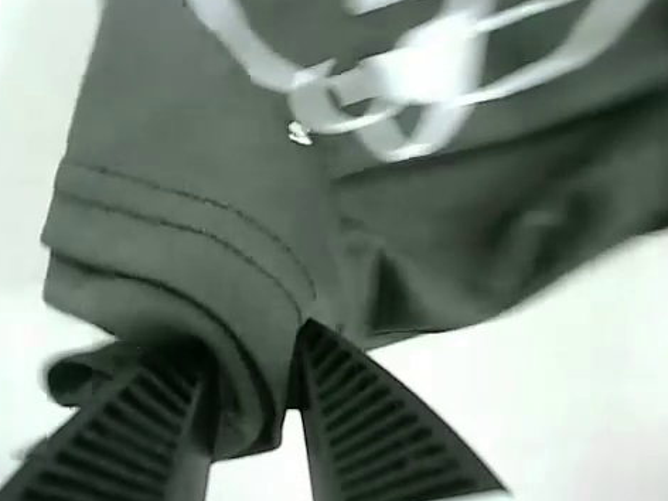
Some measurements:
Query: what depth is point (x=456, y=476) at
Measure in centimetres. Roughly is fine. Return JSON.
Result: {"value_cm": 9}
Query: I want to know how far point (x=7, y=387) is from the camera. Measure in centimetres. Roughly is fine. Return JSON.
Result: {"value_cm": 24}
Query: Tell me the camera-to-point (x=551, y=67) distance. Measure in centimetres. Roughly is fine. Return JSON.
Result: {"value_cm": 19}
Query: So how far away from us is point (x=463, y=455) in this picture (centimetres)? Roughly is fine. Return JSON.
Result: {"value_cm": 9}
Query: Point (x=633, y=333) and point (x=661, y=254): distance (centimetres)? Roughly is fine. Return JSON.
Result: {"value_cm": 3}
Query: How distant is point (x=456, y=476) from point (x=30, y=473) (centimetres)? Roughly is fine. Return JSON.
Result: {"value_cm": 5}
